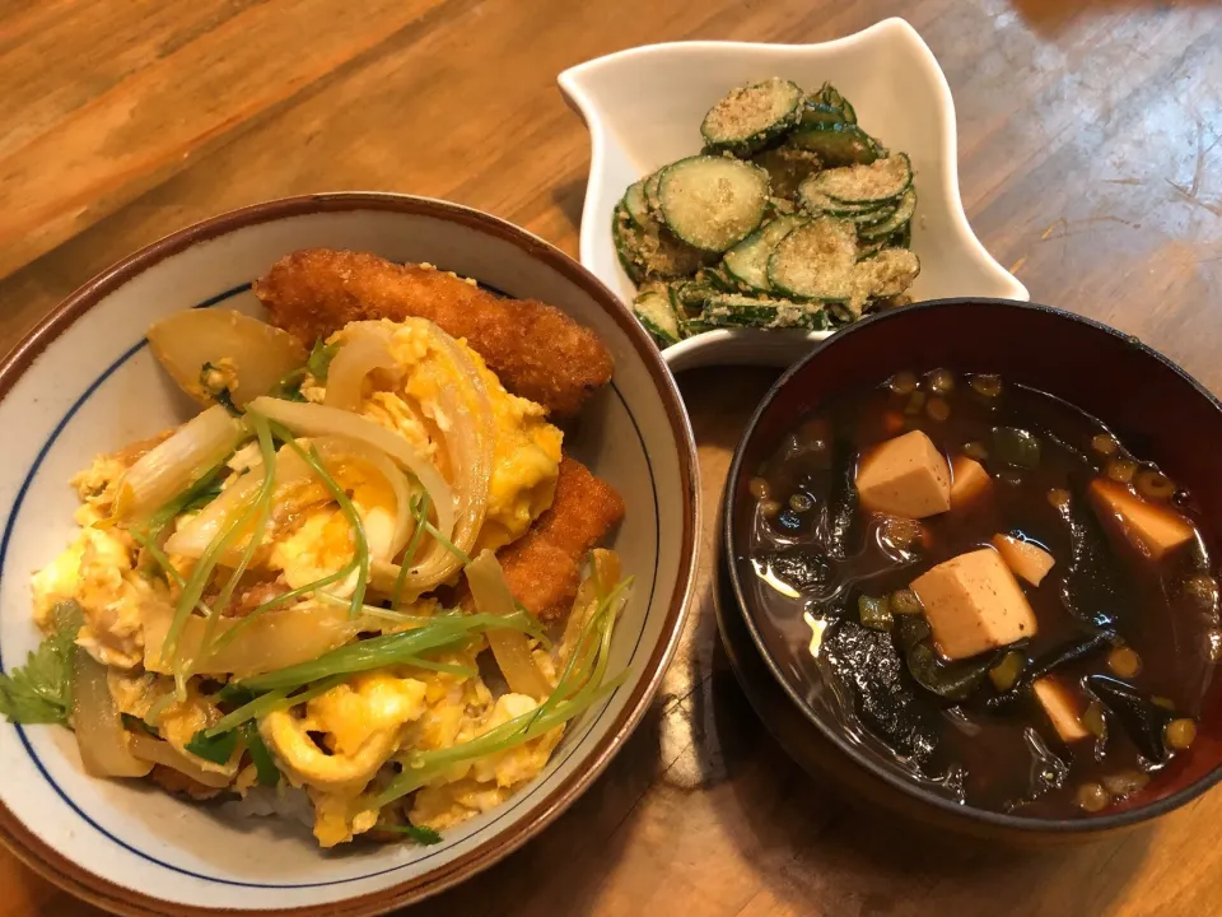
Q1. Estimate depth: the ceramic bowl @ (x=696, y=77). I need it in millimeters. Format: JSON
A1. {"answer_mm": 341}

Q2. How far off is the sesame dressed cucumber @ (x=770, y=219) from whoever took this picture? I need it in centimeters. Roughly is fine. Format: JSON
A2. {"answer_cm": 33}

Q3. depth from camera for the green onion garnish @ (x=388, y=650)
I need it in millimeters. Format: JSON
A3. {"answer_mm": 240}

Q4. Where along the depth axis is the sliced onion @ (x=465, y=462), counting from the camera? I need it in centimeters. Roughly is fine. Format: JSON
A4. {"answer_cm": 25}

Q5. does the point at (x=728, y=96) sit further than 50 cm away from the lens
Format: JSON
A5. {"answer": false}

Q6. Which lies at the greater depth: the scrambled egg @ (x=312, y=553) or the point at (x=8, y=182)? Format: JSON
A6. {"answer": "point at (x=8, y=182)"}

